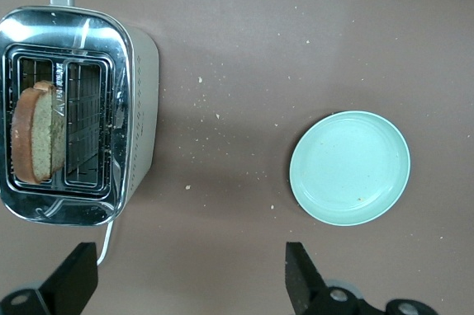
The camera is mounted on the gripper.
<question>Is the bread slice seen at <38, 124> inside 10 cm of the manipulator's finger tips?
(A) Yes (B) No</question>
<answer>B</answer>
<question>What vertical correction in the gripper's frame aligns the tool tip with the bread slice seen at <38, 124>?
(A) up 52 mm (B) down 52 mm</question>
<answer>A</answer>
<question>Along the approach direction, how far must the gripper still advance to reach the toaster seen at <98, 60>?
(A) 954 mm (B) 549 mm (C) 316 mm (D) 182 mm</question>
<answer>D</answer>
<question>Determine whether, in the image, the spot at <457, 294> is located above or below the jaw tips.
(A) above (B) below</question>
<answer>B</answer>
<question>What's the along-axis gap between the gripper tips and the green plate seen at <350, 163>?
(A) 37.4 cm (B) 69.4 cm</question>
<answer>A</answer>
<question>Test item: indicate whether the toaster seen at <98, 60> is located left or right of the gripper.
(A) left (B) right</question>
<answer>A</answer>
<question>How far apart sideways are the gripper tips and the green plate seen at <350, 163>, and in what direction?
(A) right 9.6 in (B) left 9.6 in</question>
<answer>A</answer>
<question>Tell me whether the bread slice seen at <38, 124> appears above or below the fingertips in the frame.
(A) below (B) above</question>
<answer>B</answer>
